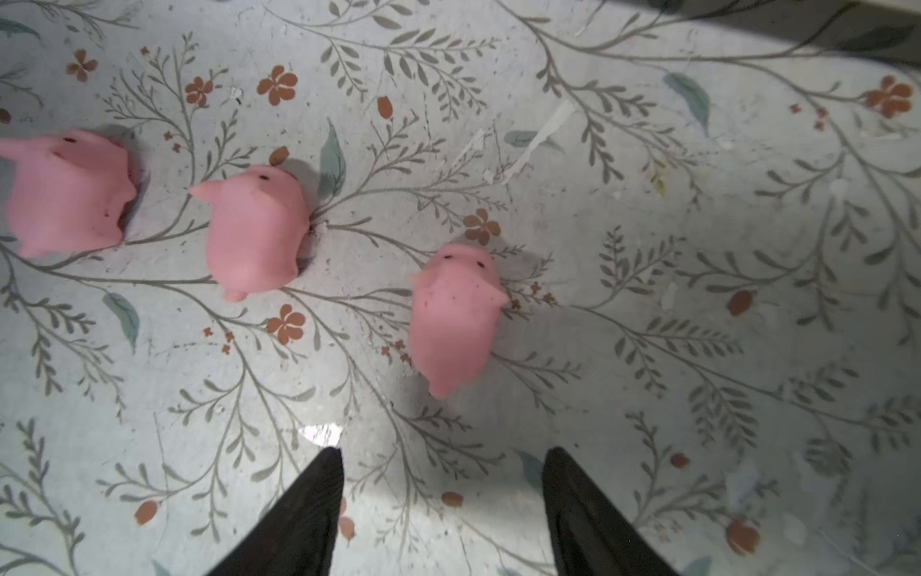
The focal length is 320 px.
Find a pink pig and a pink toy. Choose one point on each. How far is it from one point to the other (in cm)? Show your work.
Pink pig: at (260, 212), depth ~ 11.1 cm
Pink toy: at (458, 298), depth ~ 10.4 cm
Offset in the image plane ~ 7.2 cm
Depth offset = 11.1 - 10.4 = 0.7 cm
Total distance = sqrt(offset in the image plane**2 + depth offset**2) = sqrt(7.2**2 + 0.7**2) = 7.2 cm
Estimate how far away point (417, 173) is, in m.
0.13
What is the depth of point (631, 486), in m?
0.12
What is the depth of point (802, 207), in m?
0.12
